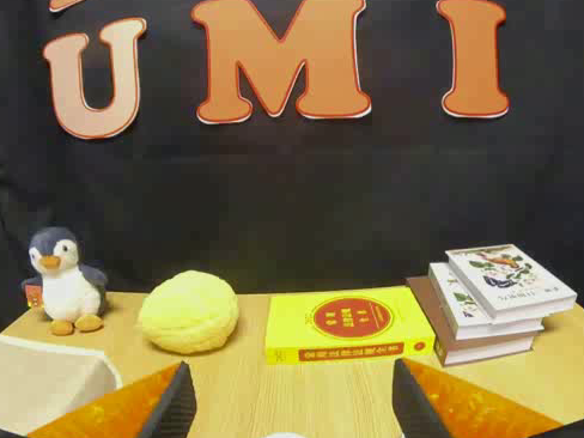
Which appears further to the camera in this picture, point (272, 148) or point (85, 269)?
point (272, 148)

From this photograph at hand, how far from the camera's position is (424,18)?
710 millimetres

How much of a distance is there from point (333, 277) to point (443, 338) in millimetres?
377

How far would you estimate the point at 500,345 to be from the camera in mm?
544

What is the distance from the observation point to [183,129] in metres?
0.834

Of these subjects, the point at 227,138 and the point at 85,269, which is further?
the point at 227,138

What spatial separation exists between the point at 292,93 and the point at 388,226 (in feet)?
1.304

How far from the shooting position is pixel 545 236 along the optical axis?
2.773ft

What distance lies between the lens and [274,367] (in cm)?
58.9

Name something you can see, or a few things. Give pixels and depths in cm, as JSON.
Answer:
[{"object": "yellow book", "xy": [348, 324], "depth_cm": 64.1}, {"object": "plush penguin", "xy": [67, 283], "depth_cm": 66.5}, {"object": "wooden table", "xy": [289, 396], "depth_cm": 51.9}, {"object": "yellow knitted ball", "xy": [188, 312], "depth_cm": 59.8}]

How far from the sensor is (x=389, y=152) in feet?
2.692

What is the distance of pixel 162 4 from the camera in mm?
734

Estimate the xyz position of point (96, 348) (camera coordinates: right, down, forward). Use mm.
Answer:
(-360, 278, 627)

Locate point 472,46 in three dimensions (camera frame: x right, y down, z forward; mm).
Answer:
(398, -433, 722)

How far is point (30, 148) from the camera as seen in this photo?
0.890 meters

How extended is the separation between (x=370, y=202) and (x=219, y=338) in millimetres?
464

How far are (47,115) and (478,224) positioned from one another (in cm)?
112.9
